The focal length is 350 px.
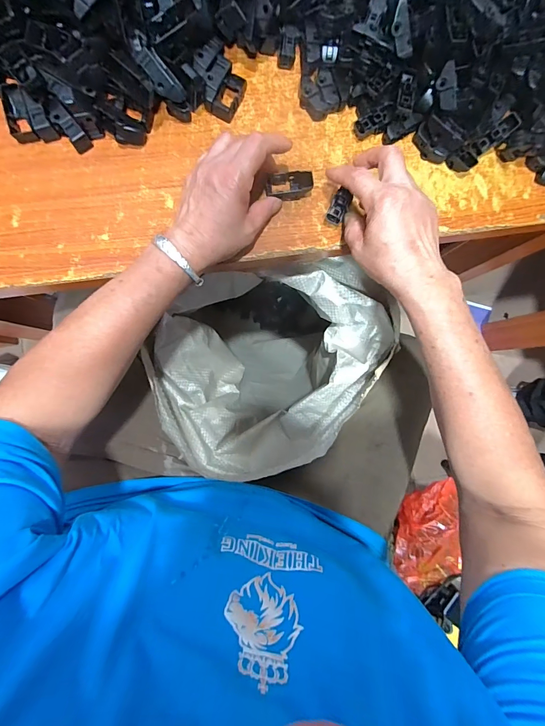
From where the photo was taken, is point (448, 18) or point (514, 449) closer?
point (514, 449)

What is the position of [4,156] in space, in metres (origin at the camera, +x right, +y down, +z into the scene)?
(-0.279, -0.215, 0.367)

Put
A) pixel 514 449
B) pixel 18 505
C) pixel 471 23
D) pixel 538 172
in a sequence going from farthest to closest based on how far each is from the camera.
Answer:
1. pixel 538 172
2. pixel 471 23
3. pixel 514 449
4. pixel 18 505

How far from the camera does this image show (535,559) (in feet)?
0.84

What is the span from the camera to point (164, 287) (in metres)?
0.33

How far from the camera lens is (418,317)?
31.3 cm

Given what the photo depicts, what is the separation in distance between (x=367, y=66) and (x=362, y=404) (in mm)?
385

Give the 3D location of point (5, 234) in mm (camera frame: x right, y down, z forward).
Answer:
(-278, -133, 366)

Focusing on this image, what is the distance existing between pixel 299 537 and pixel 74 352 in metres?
0.28

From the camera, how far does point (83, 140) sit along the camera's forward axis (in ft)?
1.19

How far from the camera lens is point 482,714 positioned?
19.5 centimetres

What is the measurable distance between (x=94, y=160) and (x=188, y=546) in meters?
0.39

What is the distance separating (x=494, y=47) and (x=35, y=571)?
598mm

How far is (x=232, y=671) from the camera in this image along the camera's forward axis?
22.4cm

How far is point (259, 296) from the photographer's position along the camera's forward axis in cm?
95.4

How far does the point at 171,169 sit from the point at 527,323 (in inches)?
34.63

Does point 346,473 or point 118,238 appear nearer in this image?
point 118,238

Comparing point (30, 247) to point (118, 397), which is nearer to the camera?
point (30, 247)

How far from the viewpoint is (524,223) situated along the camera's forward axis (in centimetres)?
40.5

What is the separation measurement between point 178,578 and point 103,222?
13.68 inches

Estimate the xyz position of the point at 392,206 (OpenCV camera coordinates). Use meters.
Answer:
(0.103, -0.135, 0.305)

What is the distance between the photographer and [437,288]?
0.31m

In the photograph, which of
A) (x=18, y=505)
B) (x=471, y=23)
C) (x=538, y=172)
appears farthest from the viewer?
(x=538, y=172)
